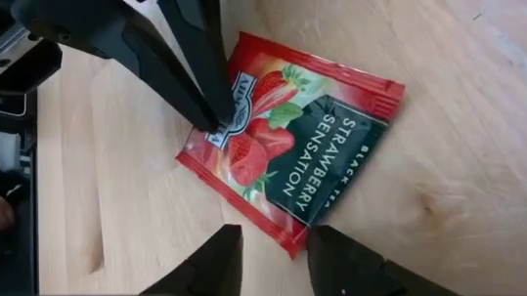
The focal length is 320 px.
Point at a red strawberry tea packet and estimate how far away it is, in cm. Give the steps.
Position in the image: (280, 161)
Edges: (244, 214), (325, 60)
Size in pixels = √((325 − 244)² + (214 − 60)²) = 174 px
True size ≈ 6.1 cm
Distance from the camera = focal length × true size ÷ size in pixels = 320 × 6.1 ÷ 174 = 11.2 cm
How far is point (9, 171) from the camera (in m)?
0.280
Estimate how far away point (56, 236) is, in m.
0.212
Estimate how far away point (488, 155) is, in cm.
7.8
